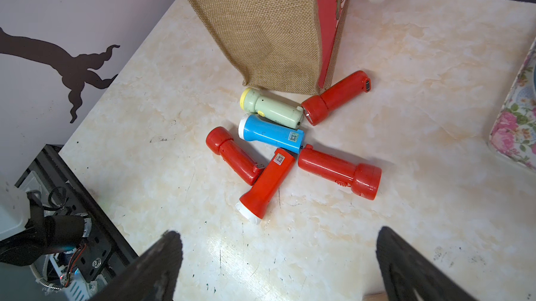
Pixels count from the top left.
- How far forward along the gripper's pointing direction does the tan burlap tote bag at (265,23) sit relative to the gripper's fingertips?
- ~24.0 cm
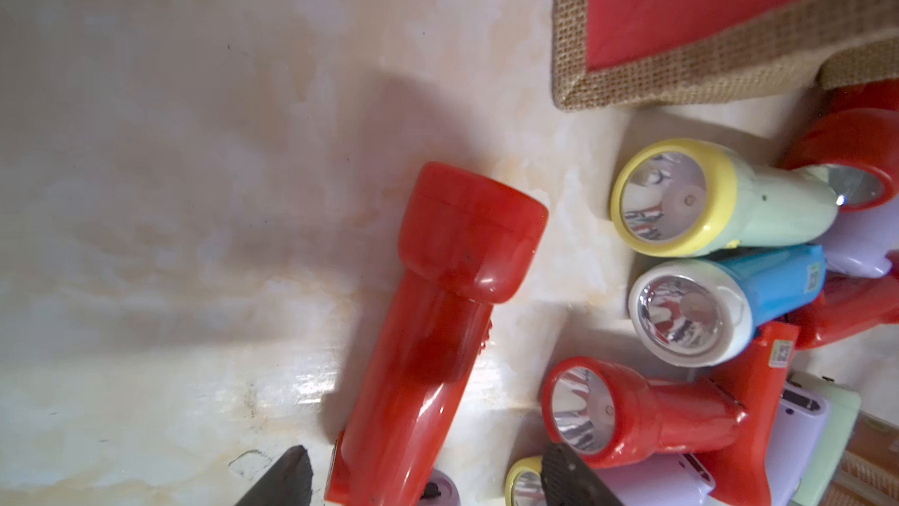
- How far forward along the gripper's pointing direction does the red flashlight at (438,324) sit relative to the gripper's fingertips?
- ~3.0 cm
